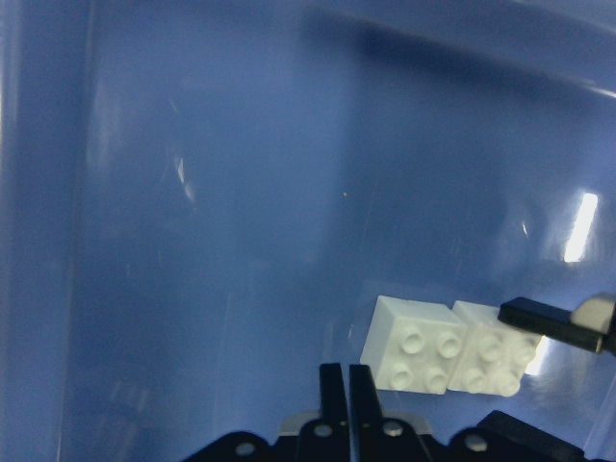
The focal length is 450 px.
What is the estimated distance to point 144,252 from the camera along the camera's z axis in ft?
0.531

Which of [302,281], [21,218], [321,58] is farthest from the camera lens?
[302,281]

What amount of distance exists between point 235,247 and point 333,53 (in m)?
0.079

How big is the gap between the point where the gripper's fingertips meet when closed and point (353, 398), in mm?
29

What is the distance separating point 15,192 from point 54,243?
0.023 m

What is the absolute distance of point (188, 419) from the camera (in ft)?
0.604

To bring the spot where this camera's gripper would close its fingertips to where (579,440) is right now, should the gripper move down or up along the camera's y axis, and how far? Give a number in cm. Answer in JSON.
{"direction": "down", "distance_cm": 5.2}

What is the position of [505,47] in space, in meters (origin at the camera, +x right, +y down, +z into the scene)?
(0.071, -0.068, 0.163)

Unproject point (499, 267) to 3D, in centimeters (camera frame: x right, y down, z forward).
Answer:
(8.2, 1.5, 19.5)

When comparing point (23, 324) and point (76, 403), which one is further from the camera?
point (76, 403)

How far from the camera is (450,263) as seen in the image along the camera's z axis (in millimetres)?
189

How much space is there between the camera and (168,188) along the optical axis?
157mm

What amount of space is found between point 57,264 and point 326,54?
0.117 meters

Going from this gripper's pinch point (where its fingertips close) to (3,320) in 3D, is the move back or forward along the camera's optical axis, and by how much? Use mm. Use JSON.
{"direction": "back", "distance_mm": 19}

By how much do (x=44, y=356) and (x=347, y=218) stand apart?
0.121 metres

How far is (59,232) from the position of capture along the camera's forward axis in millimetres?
149

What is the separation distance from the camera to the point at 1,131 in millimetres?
124

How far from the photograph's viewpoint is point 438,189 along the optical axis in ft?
0.586

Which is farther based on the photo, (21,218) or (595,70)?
(595,70)

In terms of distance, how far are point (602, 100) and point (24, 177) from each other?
214 millimetres

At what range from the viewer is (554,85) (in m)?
0.176

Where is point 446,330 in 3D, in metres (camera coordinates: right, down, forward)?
(0.052, 0.038, 0.172)

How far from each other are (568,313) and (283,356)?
0.376ft

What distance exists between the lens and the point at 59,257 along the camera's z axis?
5.97 inches

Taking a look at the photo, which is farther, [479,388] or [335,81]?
[479,388]

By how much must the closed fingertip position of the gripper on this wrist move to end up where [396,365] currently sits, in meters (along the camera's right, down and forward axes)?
(0.021, -0.006, 0.012)

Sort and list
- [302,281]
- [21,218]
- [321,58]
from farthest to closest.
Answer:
[302,281] → [321,58] → [21,218]
